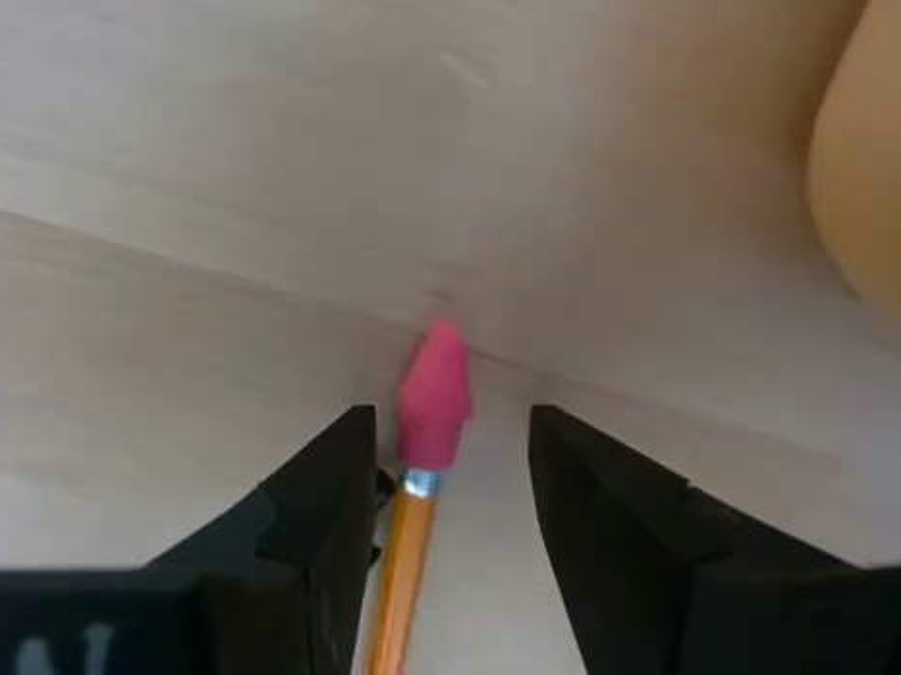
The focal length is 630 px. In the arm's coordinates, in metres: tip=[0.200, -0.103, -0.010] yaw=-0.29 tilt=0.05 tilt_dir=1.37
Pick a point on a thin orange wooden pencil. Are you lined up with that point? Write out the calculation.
Thin orange wooden pencil: pixel (413, 521)
Spot straight below the gripper: (470, 428)
Error right in the picture ≈ -0.009 m
Error up in the picture ≈ -0.017 m
Picture right, in the arm's axes = (cos(yaw), sin(yaw)) = (cos(-0.29), sin(-0.29)) = (0.958, -0.286)
Picture up, in the arm's axes = (-sin(yaw), cos(yaw)) = (0.286, 0.958)
Move = error right * picture right + error up * picture up = -0.009 * (0.958, -0.286) + (-0.017) * (0.286, 0.958) = (-0.013, -0.014) m
New position = tip + move = (0.200, -0.103) + (-0.013, -0.014) = (0.187, -0.117) m
Distance to move = sqrt((-0.013)^2 + (-0.014)^2) = 0.019 m
Lined up (within 0.02 m)? 0.019 < 0.02, so yes
